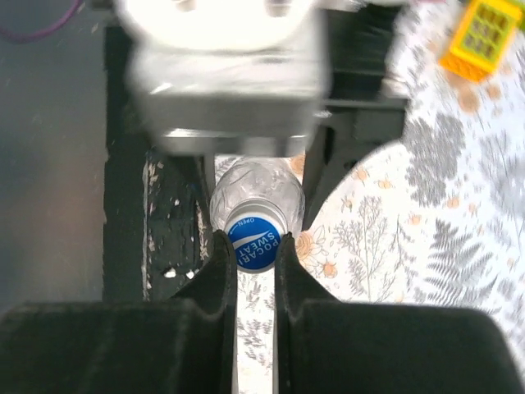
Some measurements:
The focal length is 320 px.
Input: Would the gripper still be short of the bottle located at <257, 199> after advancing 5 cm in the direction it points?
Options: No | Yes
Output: No
